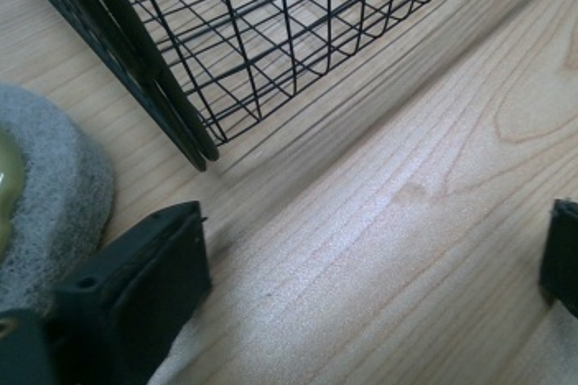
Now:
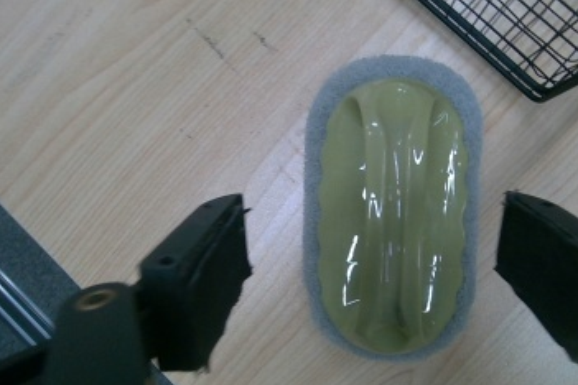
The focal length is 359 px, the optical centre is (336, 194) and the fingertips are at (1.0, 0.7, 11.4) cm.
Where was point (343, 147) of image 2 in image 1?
out of view
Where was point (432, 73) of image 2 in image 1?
[8, 102]
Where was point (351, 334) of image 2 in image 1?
out of view
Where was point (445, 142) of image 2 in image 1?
out of view
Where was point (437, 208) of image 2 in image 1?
out of view
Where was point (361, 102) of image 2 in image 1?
out of view
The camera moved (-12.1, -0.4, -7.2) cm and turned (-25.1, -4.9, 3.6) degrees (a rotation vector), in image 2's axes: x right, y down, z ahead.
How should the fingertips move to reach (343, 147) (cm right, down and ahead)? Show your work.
Same point in image 1: out of view, so can't triangulate
Estimated depth ≈ 14.2 cm
Right of the camera = (x - centre x) · depth / focal length = (343 - 336) · 14.2 / 359 = 0.3 cm
Down from the camera = (y - centre y) · depth / focal length = (147 - 194) · 14.2 / 359 = -1.9 cm
Offset = (right, down, depth) - fingertips = (0.3, -1.9, 14.2) - (1.0, 0.7, 11.4) = (-0.7, -2.6, 2.8) cm
Between the fingers? no
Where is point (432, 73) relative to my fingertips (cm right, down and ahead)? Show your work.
Same point in image 1: (8, 102)
Lens distortion: small
Without the rotation = (8, 102) rotated by (25.1, 4.9, -3.6) degrees = (-14, -58)
Shift in x = -14 - 432 = -446 px
Pixels from centre = -14 - 336 = -350 px
Depth = (focal length · move right - pixels from centre · move ahead) / shift = (359 · (-12.1) - (-350) · (-7.2)) / (-446) = (-4343.9 - 2520) / (-446) = -6863.9 / (-446) = 15.4 cm
Right of the camera = (x - centre x) · depth / focal length = (432 - 336) · 15.4 / 359 = 4.1 cm
Down from the camera = (y - centre y) · depth / focal length = (73 - 194) · 15.4 / 359 = -5.2 cm
Offset = (right, down, depth) - fingertips = (4.1, -5.2, 15.4) - (1.0, 0.7, 11.4) = (3.1, -5.9, 4.0) cm
Between the fingers? no
